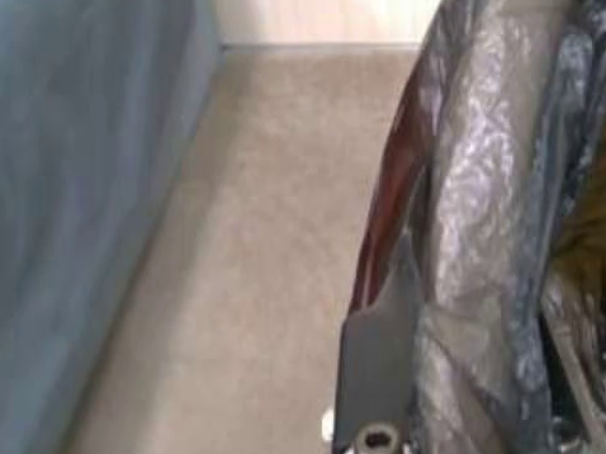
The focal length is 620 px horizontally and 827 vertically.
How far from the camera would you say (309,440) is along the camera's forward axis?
59.2 cm

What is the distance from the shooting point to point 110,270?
0.622m

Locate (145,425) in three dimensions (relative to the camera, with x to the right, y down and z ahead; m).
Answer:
(-0.158, 0.151, 0.640)

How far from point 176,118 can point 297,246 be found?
20.3cm

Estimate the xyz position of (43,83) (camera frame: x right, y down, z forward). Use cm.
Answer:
(-20.9, -8.7, 53.7)

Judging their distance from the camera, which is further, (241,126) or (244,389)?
(241,126)

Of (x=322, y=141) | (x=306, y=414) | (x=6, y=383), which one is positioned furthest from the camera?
(x=322, y=141)

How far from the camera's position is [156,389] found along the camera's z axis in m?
0.662

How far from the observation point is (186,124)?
85.0cm

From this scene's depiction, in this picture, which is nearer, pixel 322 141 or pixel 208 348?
pixel 208 348

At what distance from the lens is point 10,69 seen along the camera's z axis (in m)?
0.510

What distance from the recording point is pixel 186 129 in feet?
2.799

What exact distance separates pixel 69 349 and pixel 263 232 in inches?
10.59

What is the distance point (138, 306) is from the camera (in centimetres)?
73.3

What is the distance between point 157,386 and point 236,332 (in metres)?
0.090

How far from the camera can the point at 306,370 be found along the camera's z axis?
25.10 inches

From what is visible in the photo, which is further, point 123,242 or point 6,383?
point 123,242

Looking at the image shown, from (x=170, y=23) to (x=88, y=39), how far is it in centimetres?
15.4

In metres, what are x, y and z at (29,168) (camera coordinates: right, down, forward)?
(-0.213, -0.034, 0.519)

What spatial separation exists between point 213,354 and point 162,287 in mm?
107

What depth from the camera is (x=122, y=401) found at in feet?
2.174

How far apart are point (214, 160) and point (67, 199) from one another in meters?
0.305

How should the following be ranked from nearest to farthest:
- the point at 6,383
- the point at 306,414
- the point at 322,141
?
the point at 6,383 < the point at 306,414 < the point at 322,141
